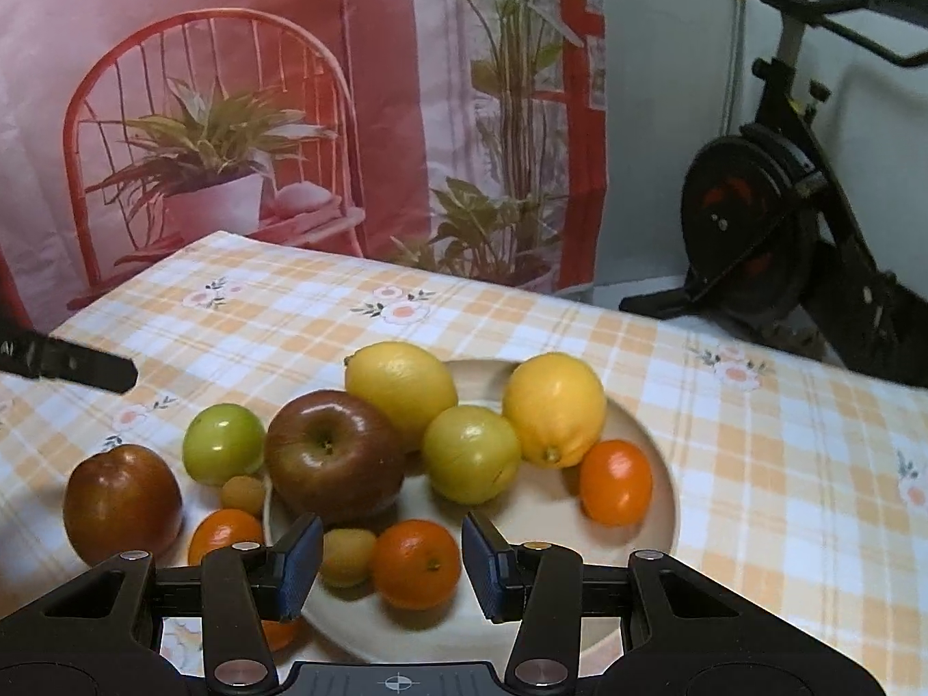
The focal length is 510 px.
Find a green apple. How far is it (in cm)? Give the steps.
Location: (223, 439)
Edges: (220, 486), (226, 403)
Size in pixels = sqrt((226 - 220)^2 + (486 - 403)^2) = 83 px
Physical size: about 4.4 cm
Depth = focal length * physical size / size in pixels = 510 * 4.4 / 83 = 27.0 cm
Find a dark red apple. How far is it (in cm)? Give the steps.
Location: (334, 457)
Edges: (313, 392), (355, 520)
Size in pixels = sqrt((355 - 313)^2 + (520 - 392)^2) = 135 px
Physical size: about 6.0 cm
Depth = focal length * physical size / size in pixels = 510 * 6.0 / 135 = 22.7 cm
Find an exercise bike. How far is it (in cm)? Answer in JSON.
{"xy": [759, 192], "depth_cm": 86.2}
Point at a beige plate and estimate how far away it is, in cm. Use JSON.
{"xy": [539, 506], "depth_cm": 24.1}
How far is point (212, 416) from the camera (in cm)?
26.2
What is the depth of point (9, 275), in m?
0.542
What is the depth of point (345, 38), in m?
0.564
